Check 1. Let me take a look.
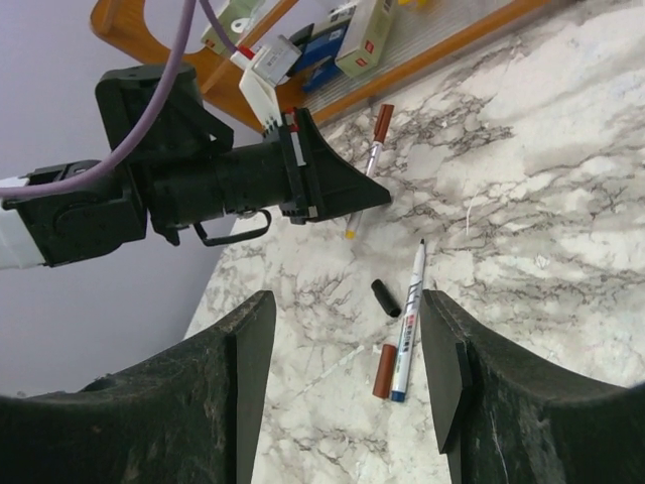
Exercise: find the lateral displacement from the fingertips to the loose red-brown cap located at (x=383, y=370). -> right 1.9 centimeters
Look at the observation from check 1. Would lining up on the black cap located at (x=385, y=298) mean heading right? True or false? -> true
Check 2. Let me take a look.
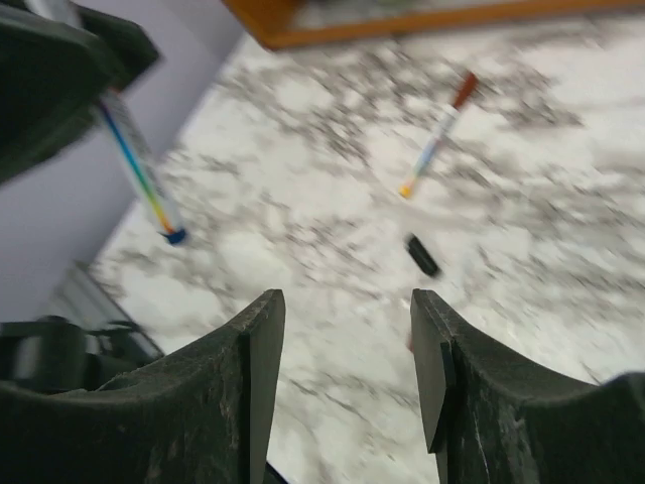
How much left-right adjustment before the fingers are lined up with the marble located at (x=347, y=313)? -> left 1.2 centimeters
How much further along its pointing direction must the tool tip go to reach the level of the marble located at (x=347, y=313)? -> 12.5 centimeters
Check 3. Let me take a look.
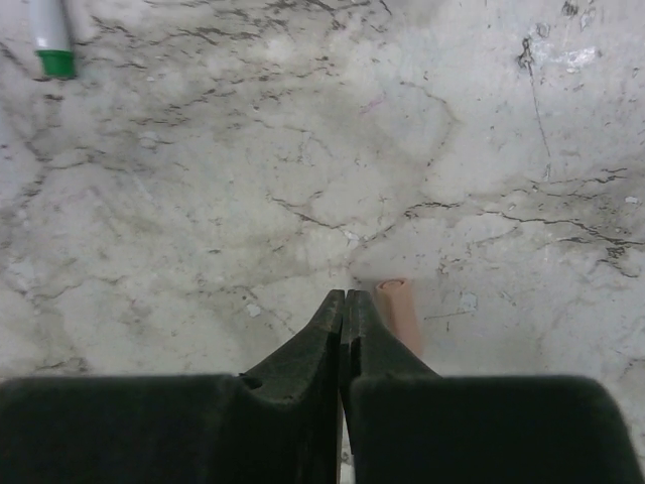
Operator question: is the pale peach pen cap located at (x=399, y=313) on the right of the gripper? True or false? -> true
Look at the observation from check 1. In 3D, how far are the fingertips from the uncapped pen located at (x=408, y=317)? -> 20.7 centimeters
